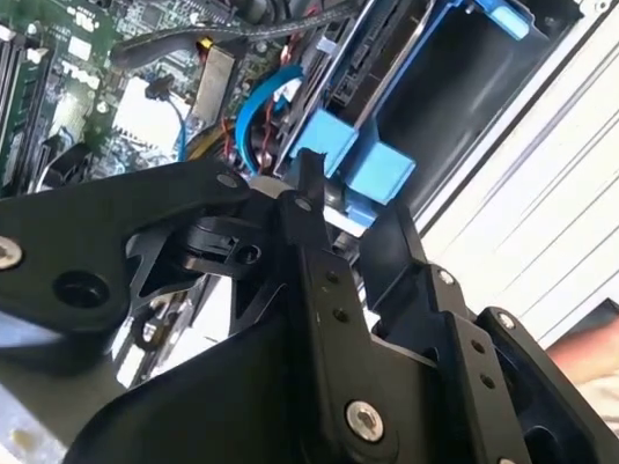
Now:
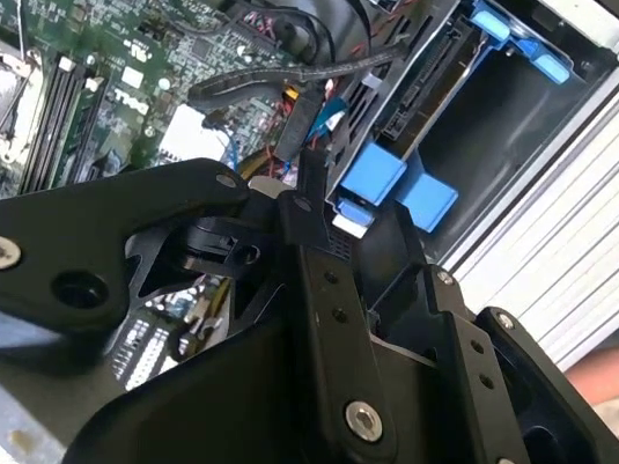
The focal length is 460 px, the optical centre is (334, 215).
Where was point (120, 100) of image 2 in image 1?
[69, 73]
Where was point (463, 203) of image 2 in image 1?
[423, 174]
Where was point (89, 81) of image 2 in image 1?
[31, 52]
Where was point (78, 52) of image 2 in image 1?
[18, 21]
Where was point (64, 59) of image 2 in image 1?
[1, 28]
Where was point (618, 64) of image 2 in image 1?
[581, 15]
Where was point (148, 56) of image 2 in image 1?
[95, 24]
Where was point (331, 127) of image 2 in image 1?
[289, 98]
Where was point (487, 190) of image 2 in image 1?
[447, 160]
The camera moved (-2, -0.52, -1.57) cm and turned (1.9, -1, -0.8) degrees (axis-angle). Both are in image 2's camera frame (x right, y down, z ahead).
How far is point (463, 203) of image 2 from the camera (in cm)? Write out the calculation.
Same point in image 1: (423, 174)
Lens distortion: small
Corrected for the turn = (423, 174) rotated by (-1.9, 1, 0.8) degrees = (432, 191)
Shift in x = 432 - 463 = -31 px
Pixels from centre = 432 - 334 = 98 px
Depth = (focal length * move right - pixels from centre * move ahead) / shift = (460 * (-2) - 98 * (-1.57)) / (-31) = (-920 - (-153.86)) / (-31) = -766.14 / (-31) = 24.7 cm
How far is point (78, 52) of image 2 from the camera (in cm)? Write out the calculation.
Same point in image 1: (18, 21)
Lens distortion: small
Corrected for the turn = (18, 21) rotated by (-1.9, 1, 0.8) degrees = (36, 37)
Shift in x = 36 - 78 = -42 px
Pixels from centre = 36 - 334 = -298 px
Depth = (focal length * move right - pixels from centre * move ahead) / shift = (460 * (-2) - (-298) * (-1.57)) / (-42) = (-920 - 467.86) / (-42) = -1387.86 / (-42) = 33.0 cm
